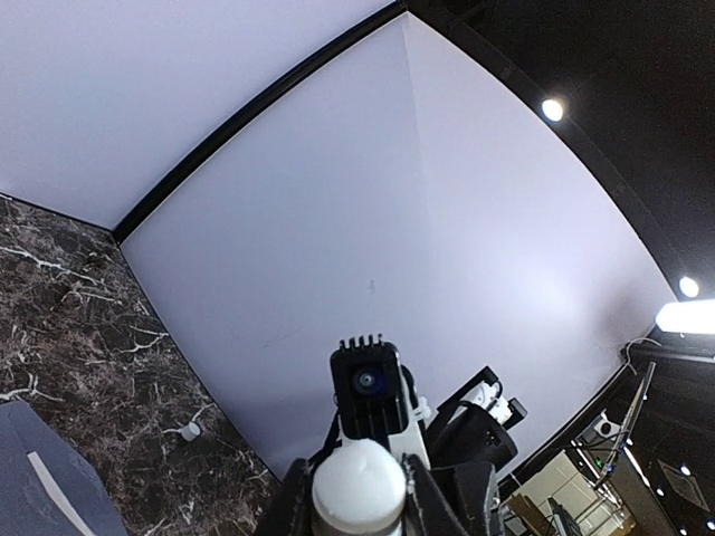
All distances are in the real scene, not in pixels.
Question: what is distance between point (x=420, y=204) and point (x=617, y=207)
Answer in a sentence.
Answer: distance from point (x=420, y=204) to point (x=617, y=207) is roughly 46.5 centimeters

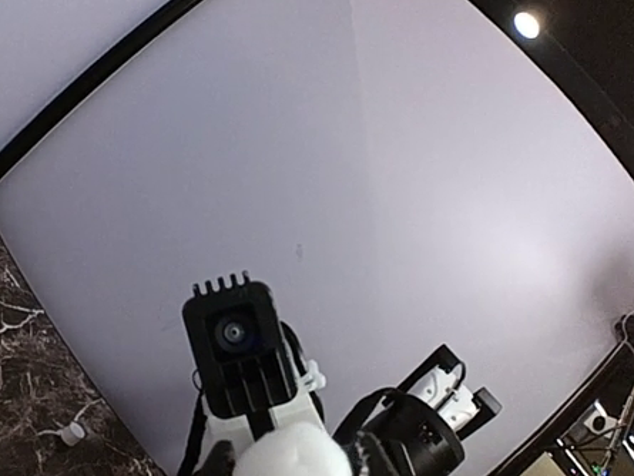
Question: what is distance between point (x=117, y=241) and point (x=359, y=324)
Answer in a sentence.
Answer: distance from point (x=117, y=241) to point (x=359, y=324) is roughly 43.5 centimeters

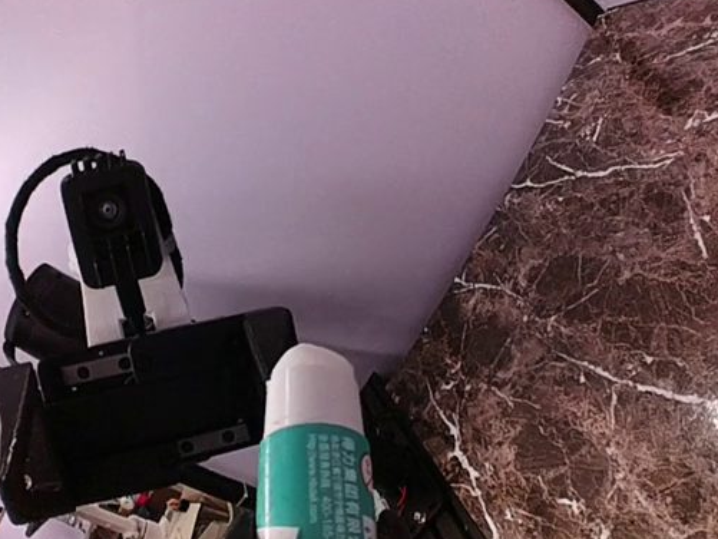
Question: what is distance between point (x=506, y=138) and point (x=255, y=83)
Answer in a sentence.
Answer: distance from point (x=506, y=138) to point (x=255, y=83) is roughly 38.8 centimeters

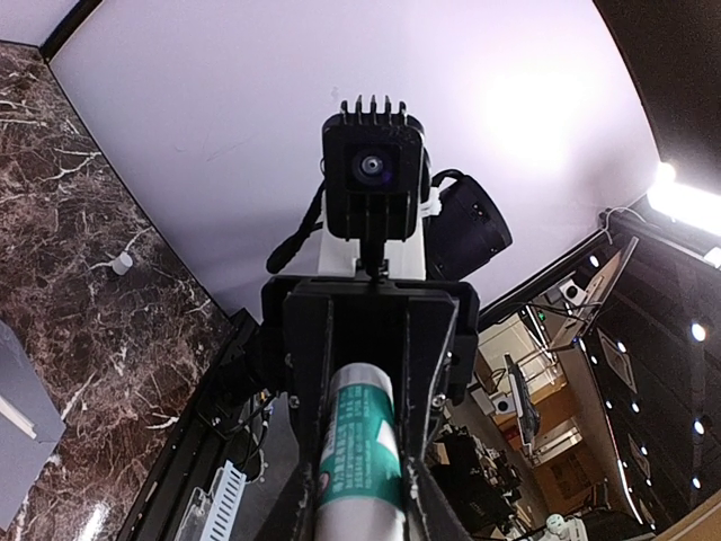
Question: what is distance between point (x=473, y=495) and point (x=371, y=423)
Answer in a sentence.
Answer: distance from point (x=473, y=495) to point (x=371, y=423) is roughly 368.2 centimeters

